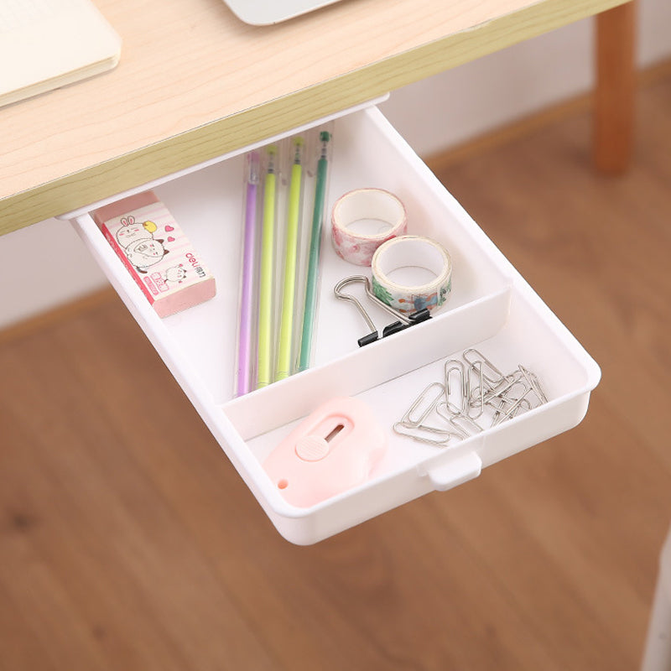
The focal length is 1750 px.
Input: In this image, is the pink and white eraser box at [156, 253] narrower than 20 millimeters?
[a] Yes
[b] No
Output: [b] No
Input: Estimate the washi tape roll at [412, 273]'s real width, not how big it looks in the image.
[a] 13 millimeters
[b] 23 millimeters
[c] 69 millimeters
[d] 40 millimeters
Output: [d] 40 millimeters
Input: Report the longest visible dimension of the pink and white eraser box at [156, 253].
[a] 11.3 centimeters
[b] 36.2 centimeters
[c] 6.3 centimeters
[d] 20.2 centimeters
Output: [c] 6.3 centimeters
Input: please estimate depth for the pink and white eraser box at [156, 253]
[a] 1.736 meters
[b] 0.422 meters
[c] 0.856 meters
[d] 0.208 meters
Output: [c] 0.856 meters
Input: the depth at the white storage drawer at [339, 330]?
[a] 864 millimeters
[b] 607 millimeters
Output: [a] 864 millimeters
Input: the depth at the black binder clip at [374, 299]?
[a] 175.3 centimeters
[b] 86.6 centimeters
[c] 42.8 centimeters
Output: [b] 86.6 centimeters
